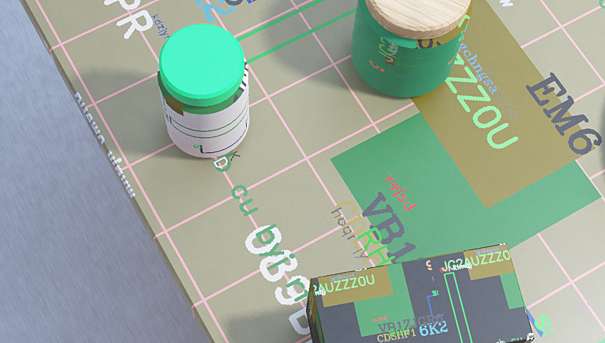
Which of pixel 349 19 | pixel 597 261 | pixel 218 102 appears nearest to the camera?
pixel 218 102

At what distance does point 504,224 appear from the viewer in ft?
2.46

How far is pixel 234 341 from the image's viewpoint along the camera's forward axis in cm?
70.9

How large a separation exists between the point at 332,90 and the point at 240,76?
121 millimetres

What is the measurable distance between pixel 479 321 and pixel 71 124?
95.4 centimetres

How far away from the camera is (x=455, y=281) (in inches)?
25.71

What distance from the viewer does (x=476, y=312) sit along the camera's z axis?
2.118 feet

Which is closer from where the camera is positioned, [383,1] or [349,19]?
[383,1]

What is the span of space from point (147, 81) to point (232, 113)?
0.11 metres

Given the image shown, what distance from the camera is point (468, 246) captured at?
742 mm

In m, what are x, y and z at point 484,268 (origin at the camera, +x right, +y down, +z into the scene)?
(0.114, 0.061, 0.657)

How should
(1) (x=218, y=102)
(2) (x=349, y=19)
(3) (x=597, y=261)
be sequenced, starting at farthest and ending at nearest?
(2) (x=349, y=19) > (3) (x=597, y=261) > (1) (x=218, y=102)

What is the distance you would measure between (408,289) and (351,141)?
6.19 inches

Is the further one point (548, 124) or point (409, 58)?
point (548, 124)

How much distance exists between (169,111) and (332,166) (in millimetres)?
130

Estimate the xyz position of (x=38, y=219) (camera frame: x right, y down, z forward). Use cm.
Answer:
(-35.8, 6.5, 142.0)

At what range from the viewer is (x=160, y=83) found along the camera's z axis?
2.286 feet

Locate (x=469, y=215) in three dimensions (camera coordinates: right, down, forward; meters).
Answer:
(0.120, 0.032, 0.752)

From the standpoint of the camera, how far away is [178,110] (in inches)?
27.36

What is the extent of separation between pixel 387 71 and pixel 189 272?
20.1 cm

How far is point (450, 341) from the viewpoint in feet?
2.09

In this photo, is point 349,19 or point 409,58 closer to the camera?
point 409,58

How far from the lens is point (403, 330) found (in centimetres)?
63.9
